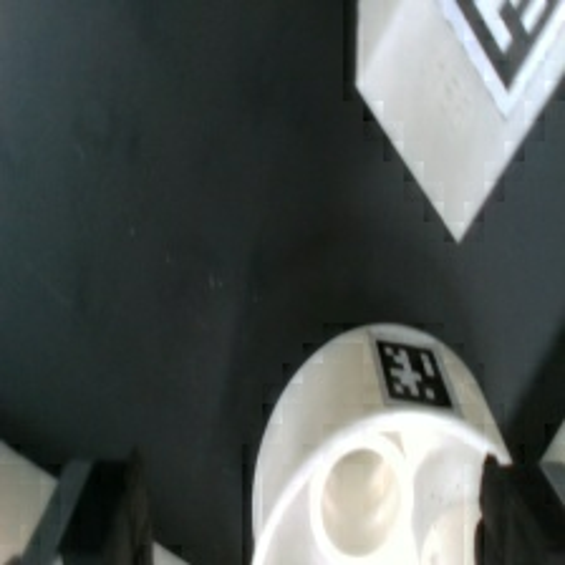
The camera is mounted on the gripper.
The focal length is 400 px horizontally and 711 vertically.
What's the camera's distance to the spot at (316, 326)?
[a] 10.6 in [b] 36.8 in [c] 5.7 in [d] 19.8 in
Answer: [c]
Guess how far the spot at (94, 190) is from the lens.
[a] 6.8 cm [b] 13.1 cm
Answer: [b]
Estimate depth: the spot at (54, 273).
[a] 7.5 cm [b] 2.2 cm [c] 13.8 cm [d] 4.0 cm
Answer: [c]
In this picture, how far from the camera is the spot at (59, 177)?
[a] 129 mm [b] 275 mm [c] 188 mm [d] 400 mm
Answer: [a]
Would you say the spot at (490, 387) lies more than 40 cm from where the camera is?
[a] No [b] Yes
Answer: [a]
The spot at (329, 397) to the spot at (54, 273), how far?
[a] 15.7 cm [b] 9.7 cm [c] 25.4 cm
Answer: [b]
